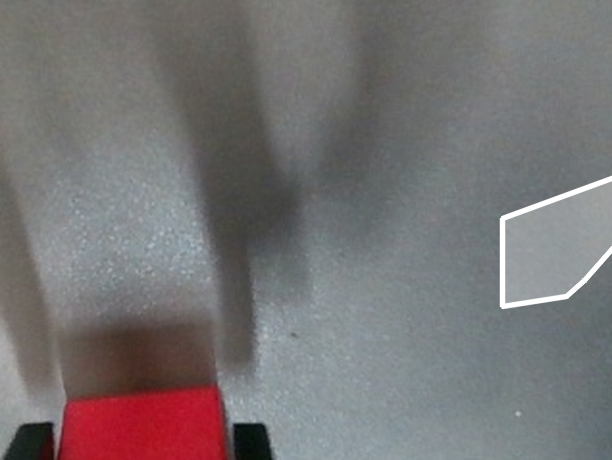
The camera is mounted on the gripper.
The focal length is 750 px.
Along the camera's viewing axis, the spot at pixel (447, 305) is 17.3 cm out.
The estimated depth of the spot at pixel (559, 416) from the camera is 19.6 cm.
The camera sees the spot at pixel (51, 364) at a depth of 16.2 cm.
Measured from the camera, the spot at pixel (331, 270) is 16.3 cm away.
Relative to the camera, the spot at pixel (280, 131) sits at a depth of 14.5 cm.
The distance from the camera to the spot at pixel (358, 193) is 15.5 cm.
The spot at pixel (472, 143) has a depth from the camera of 15.4 cm.
